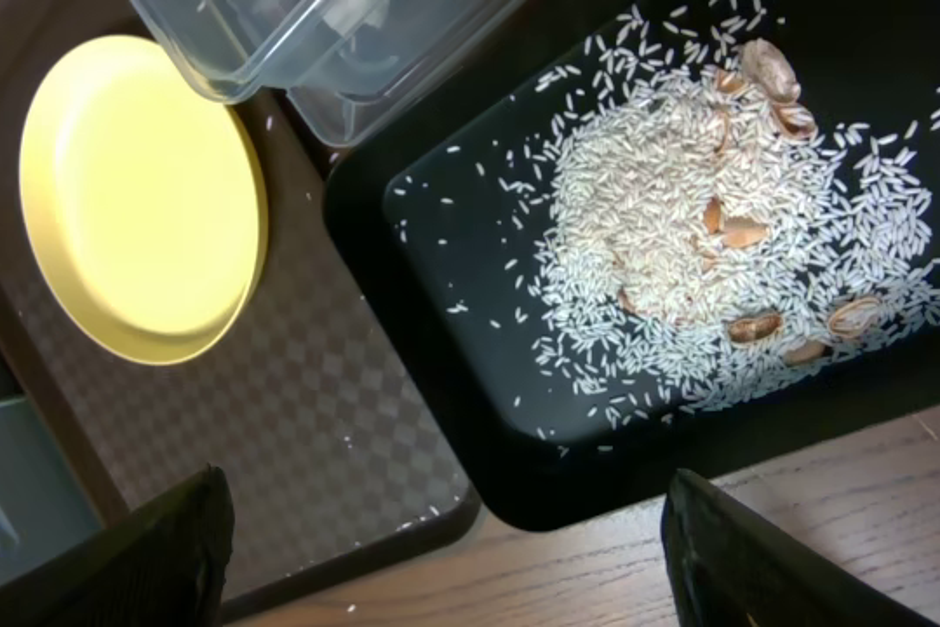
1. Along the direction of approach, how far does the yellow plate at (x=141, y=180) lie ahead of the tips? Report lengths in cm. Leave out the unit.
26.6
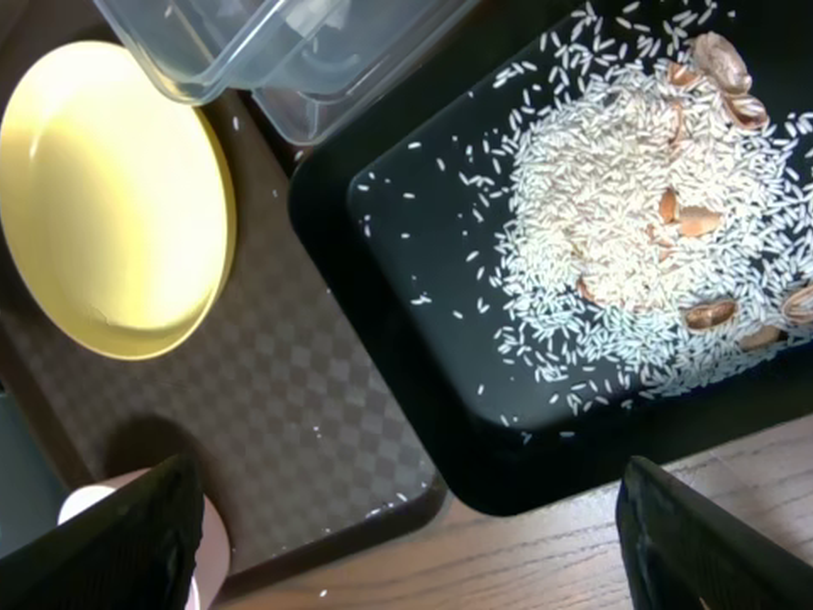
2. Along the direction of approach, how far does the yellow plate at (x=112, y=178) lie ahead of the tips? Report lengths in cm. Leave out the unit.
26.7
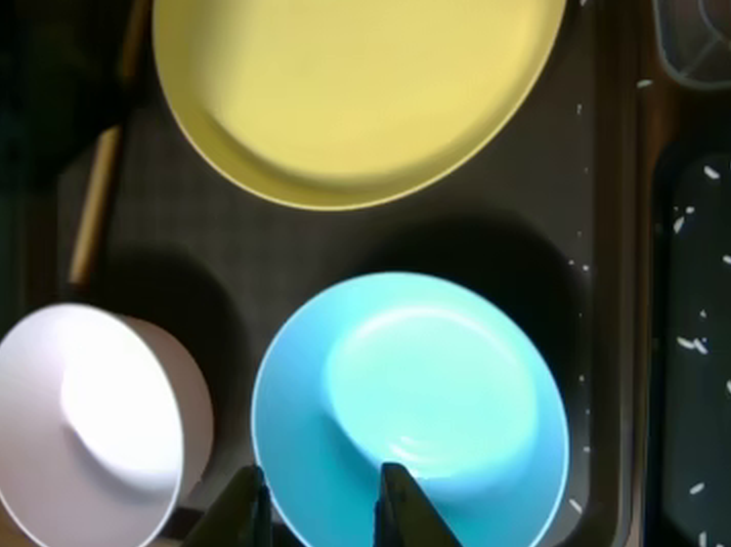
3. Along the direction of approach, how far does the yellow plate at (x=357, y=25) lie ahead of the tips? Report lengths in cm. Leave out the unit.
24.3
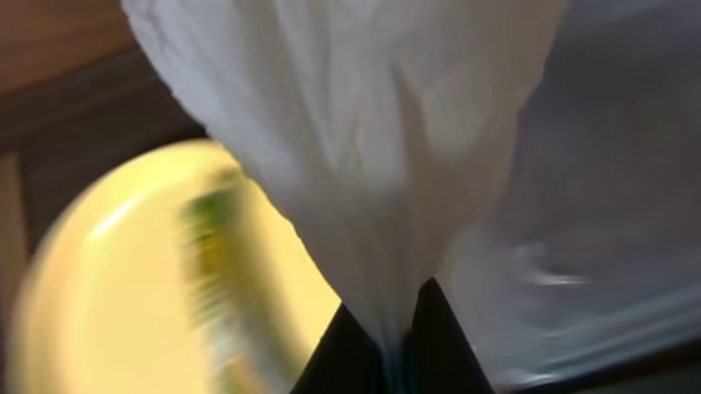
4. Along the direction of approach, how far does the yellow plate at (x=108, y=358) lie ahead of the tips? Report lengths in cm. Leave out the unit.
15.0
